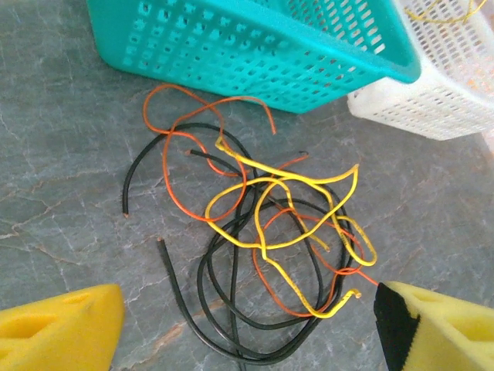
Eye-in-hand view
1. Current distance from fingertips to the teal basket at [297, 54]? In inches, please.
6.6 in
2. Based on this wrist cam shot, is the white basket at [448, 104] left of where the TCP is now?
no
3. Vertical misalignment, gripper frame, to the white basket at [448, 104]: how much and which way? In inches, please.
up 0.5 in
4. If I'm looking through this camera, how far away is the white basket at [448, 104]? In inches, please.
12.0 in
